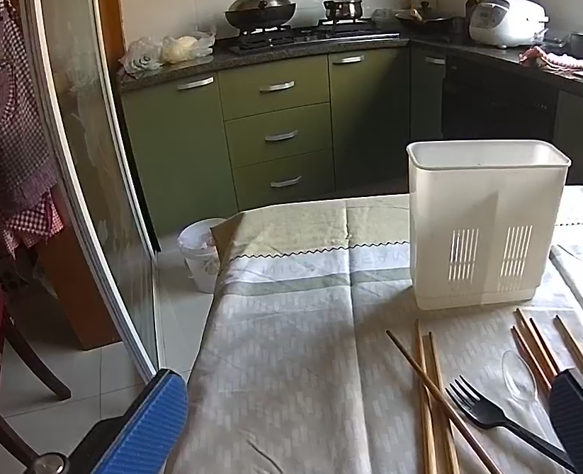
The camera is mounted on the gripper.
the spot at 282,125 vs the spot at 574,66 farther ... The spot at 282,125
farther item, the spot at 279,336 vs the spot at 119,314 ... The spot at 119,314
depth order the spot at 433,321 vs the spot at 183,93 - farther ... The spot at 183,93
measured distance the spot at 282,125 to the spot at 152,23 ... 90.7 cm
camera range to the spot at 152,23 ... 193.8 cm
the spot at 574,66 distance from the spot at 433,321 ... 117.2 cm
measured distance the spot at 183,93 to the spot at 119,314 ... 100.9 cm
